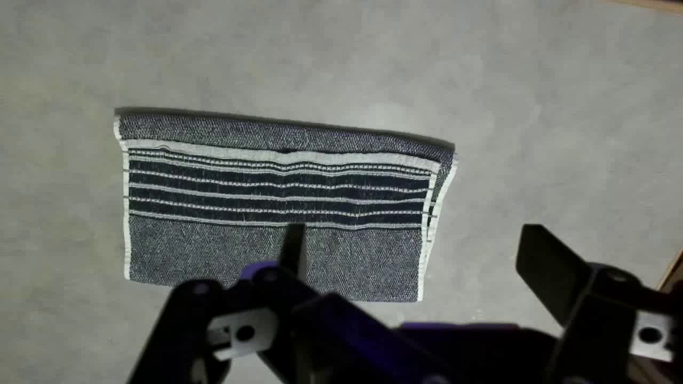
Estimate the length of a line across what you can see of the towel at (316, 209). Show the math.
True size ≈ 42.8 cm
Endpoints: (124, 195), (438, 219)
Apparent size = √((438 - 124)² + (219 - 195)²) = 315 px
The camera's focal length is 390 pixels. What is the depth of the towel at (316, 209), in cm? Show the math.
Depth = focal length · true size / apparent size = 390 · 42.8 / 315 = 53.0 cm
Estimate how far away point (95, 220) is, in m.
0.54
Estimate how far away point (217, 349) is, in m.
0.11
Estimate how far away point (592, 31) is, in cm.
45.1
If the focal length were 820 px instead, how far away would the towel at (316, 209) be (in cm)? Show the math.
Depth = focal length · true size / apparent size = 820 · 42.8 / 315 = 111.4 cm
